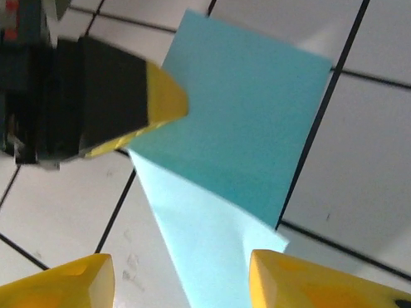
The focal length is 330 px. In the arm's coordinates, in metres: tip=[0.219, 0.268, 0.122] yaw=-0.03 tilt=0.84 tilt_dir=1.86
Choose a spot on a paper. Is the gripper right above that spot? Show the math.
Paper: at (247, 120)
Where the gripper would land: (239, 263)
Offset right in the image: about 0.011 m
Offset up in the image: about 0.087 m
Image right, in the arm's axes = (cos(yaw), sin(yaw)) = (cos(-0.03), sin(-0.03)) = (1.000, -0.030)
Image up, in the arm's axes = (-sin(yaw), cos(yaw)) = (0.030, 1.000)
Move = offset right * image right + offset up * image up = 0.011 * (1.000, -0.030) + 0.087 * (0.030, 1.000) = (0.014, 0.087) m
New position = tip + move = (0.219, 0.268) + (0.014, 0.087) = (0.233, 0.355) m
Distance to move = sqrt(0.014^2 + 0.087^2) = 0.088 m
Lined up (within 0.02 m)? 0.088 >= 0.02, so no
